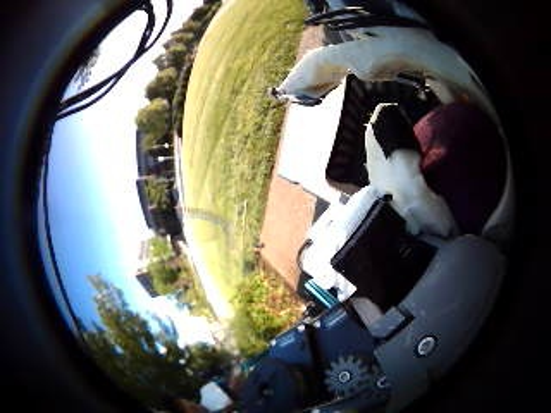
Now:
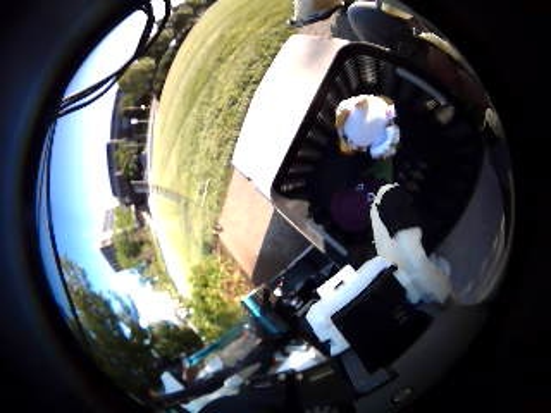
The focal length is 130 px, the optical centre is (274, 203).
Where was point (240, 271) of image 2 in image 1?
[284, 285]
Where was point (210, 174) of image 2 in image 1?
[248, 195]
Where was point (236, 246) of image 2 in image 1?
[279, 260]
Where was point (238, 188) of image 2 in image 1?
[277, 202]
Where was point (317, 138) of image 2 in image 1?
[348, 137]
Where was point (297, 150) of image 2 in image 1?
[338, 146]
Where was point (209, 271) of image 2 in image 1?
[253, 286]
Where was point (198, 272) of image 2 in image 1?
[243, 288]
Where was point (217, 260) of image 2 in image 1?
[260, 276]
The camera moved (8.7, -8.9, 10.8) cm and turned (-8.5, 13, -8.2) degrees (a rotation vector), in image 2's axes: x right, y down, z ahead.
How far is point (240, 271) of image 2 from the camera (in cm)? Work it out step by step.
Match in image 1: (284, 285)
Lens distortion: too large to triangulate
Estimated depth ~ 184.1 cm
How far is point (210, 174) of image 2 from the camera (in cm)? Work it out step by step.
Match in image 1: (248, 195)
Lens distortion: small
Without the rotation = (248, 195) rotated by (8.5, -13, 8.2) degrees = (217, 168)
Parallax in x = 217 - 210 = 7 px, too small to triangulate
Estimated depth ~ 169.5 cm
